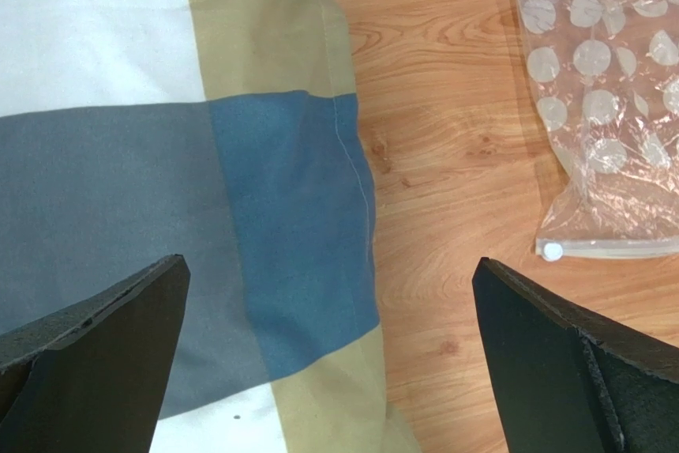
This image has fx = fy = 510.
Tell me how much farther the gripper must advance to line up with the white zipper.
6.9 inches
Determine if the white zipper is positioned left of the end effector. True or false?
false
